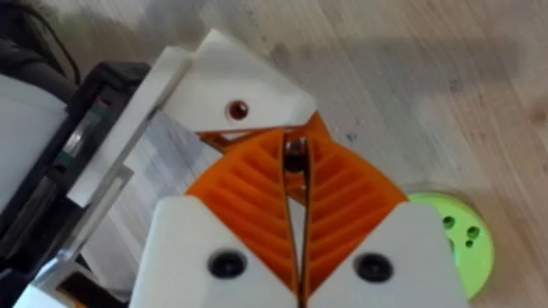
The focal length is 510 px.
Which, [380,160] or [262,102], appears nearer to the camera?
[262,102]

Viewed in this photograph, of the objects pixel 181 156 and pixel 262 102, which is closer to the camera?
pixel 262 102

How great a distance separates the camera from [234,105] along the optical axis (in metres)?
0.212

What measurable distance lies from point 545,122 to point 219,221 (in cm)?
31.2

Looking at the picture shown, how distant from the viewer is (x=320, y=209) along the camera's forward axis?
13.8cm

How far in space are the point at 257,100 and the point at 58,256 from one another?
0.383 ft

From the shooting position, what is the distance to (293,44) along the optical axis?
37.6 centimetres

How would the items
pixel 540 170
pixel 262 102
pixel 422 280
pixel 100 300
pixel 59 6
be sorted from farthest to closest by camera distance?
pixel 59 6 > pixel 540 170 > pixel 100 300 > pixel 262 102 > pixel 422 280

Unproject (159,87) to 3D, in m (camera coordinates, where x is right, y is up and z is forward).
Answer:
(-0.044, 0.025, 0.195)

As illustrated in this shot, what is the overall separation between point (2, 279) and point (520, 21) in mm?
345

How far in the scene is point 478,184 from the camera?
0.375m

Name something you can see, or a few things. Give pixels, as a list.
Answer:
- thin dark screw [292,163]

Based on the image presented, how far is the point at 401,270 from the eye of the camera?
11.6 centimetres

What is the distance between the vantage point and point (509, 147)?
36.7 cm

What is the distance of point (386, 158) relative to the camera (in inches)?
15.02

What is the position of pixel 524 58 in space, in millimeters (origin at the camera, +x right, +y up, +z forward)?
(176, 68, 354)

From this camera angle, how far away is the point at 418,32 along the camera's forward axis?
36.1 centimetres

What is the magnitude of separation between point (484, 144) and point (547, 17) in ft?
0.321
